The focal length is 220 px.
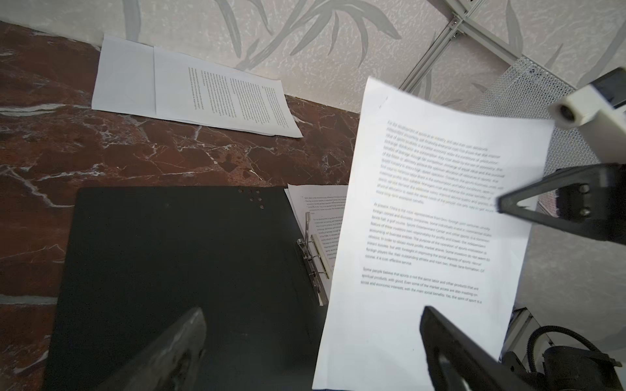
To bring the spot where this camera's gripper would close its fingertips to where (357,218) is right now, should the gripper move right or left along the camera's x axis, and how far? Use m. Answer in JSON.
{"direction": "right", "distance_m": 0.048}

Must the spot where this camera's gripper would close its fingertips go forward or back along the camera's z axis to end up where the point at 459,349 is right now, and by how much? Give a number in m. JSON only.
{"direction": "back", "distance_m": 0.025}

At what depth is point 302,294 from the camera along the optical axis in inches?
12.35

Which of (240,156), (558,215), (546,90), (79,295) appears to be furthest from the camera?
(546,90)

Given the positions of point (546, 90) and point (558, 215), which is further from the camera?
point (546, 90)

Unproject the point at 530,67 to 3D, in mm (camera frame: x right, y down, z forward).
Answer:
(537, -293, 536)

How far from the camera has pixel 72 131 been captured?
0.29 m

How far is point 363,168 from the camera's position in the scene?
0.23 m

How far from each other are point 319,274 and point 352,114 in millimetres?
605

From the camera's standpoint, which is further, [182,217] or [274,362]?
[182,217]

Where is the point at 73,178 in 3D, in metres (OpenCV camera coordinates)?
(-0.285, -0.018, 0.261)

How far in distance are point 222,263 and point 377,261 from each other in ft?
0.64

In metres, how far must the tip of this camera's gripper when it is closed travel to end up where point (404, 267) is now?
0.17

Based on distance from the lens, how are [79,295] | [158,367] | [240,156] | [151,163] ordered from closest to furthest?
[158,367]
[79,295]
[151,163]
[240,156]

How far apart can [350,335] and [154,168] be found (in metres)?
0.33

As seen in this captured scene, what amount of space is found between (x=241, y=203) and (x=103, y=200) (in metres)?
0.16

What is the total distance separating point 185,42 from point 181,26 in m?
0.03

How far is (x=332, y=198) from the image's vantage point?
1.514 ft

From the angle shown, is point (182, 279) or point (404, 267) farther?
point (182, 279)

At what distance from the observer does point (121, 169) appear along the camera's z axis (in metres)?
0.29

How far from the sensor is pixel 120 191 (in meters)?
0.28

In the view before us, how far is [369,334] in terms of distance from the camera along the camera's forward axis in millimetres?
226

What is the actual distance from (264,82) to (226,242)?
459mm

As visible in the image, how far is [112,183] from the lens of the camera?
27.8 centimetres

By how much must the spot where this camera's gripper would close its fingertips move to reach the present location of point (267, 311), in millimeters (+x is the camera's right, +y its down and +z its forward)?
(-56, 88, 184)

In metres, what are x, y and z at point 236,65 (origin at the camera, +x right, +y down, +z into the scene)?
(-0.191, -0.306, 0.557)

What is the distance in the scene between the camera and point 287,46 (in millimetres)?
571
